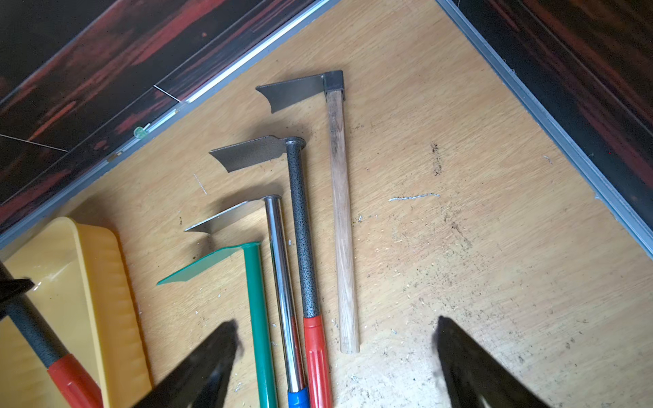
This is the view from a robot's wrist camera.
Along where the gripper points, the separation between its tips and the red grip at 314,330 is 129 millimetres.
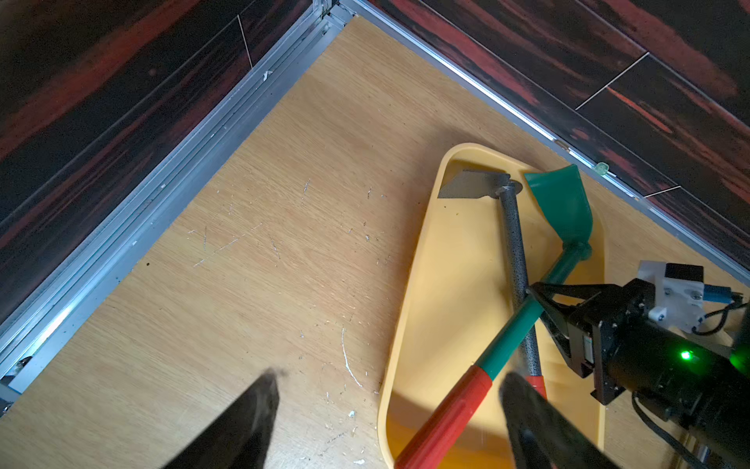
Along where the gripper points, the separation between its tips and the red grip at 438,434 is 69 millimetres.
